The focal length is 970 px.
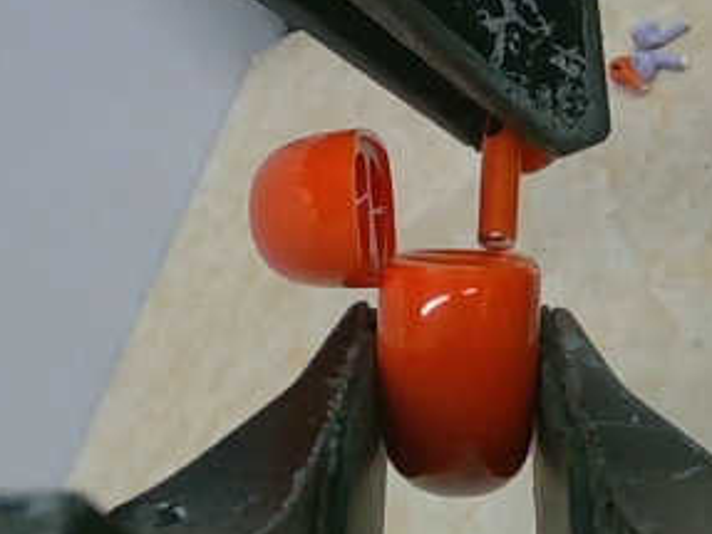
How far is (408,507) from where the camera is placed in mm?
459

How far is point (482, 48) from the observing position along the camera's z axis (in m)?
0.135

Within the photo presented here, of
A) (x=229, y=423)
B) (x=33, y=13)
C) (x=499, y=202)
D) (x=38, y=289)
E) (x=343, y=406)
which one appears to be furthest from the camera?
(x=33, y=13)

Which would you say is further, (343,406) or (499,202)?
(499,202)

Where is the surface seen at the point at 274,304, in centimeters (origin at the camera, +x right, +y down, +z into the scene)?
(-5.3, 2.4, 65.1)

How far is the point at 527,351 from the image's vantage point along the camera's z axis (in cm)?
11.6

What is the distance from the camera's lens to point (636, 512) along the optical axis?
73 mm

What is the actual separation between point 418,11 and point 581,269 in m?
0.352

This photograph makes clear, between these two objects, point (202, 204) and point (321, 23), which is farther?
point (202, 204)

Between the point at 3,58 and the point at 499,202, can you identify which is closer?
the point at 499,202

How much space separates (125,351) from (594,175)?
1.380 feet

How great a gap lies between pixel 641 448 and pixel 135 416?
64.0cm

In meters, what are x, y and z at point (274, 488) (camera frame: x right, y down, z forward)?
(-0.007, 0.019, 0.084)

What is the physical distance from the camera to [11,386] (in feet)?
2.319

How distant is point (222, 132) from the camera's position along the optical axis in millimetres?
890

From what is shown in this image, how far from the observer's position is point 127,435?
69.1 centimetres

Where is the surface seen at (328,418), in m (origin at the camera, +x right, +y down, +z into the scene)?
(-0.003, 0.015, 0.102)

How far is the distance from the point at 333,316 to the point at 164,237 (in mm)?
281

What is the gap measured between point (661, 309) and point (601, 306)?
3.3 centimetres

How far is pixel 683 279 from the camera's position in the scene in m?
0.415

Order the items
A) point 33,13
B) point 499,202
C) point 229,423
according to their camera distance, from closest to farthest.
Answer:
point 499,202 → point 229,423 → point 33,13

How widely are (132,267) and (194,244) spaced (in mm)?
53

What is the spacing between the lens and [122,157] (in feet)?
2.677
